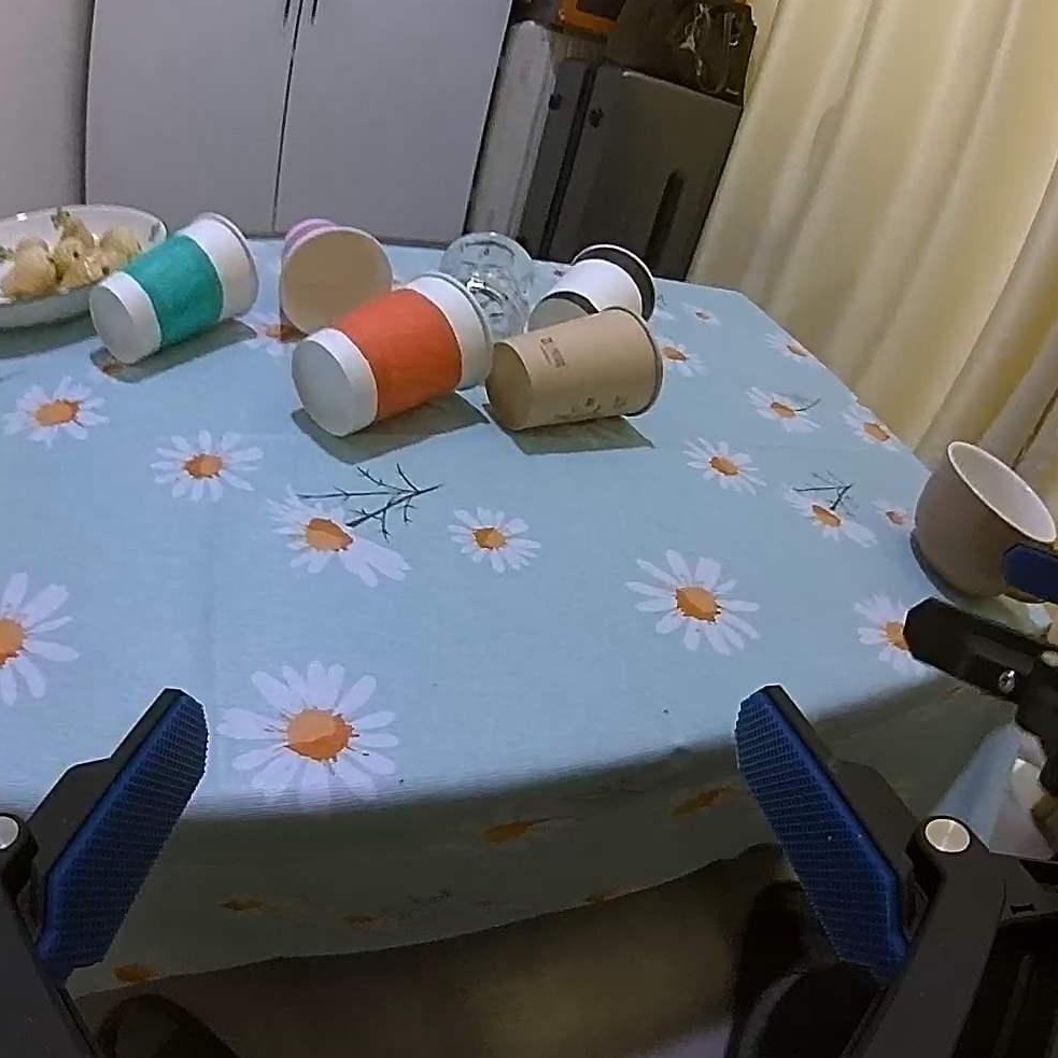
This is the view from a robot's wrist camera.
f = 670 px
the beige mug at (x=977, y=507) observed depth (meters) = 0.320
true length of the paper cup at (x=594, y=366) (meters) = 0.103
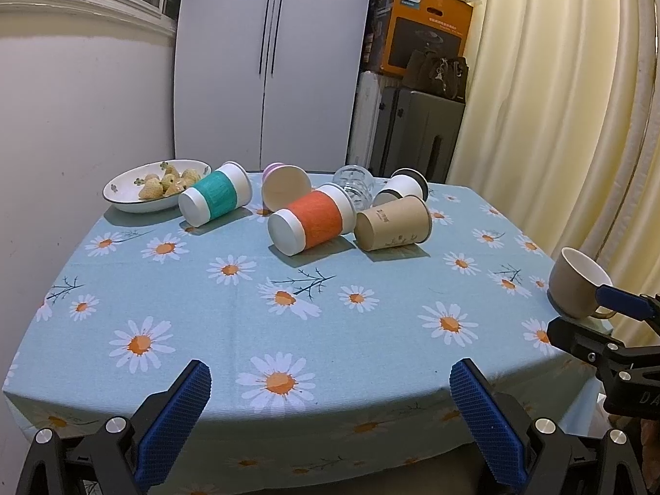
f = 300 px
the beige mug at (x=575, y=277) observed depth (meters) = 0.304
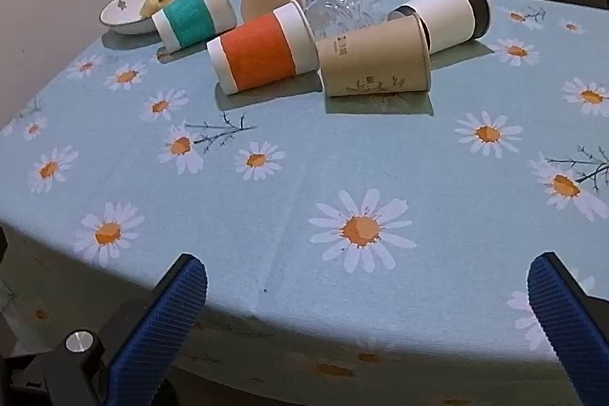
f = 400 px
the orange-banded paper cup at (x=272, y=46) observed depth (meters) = 0.340
